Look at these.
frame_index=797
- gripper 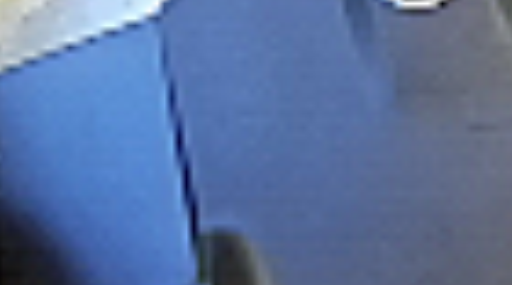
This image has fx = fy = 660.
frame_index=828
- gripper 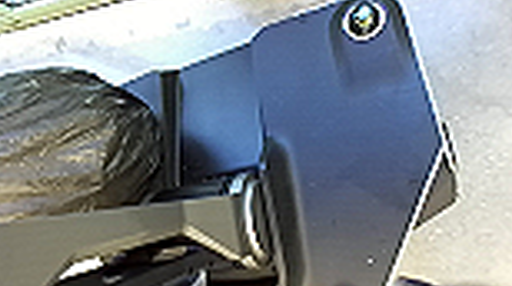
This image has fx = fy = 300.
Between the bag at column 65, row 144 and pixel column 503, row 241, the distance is 76.1 centimetres.
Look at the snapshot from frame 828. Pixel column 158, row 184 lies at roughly 44.9 centimetres from the camera.
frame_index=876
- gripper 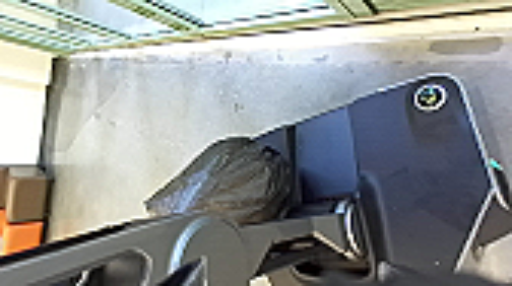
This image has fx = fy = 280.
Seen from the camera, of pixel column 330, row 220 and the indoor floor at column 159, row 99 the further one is the indoor floor at column 159, row 99.
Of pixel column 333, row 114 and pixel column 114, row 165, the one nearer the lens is pixel column 333, row 114.
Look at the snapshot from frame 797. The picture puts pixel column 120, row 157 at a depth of 47.8 centimetres.
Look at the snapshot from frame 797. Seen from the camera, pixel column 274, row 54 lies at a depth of 46.6 centimetres.
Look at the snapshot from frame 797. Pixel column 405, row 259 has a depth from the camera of 41.6 centimetres.
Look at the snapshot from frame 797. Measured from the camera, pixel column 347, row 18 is 46.2 centimetres away.
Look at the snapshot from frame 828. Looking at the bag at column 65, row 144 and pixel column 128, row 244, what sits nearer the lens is pixel column 128, row 244.
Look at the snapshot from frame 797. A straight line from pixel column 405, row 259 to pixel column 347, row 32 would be 15.3 centimetres long.
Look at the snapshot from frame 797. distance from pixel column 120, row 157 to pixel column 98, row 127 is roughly 3.1 centimetres
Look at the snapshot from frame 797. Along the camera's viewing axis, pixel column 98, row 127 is 48.9 centimetres out.
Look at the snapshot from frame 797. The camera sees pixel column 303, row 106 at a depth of 45.3 centimetres.
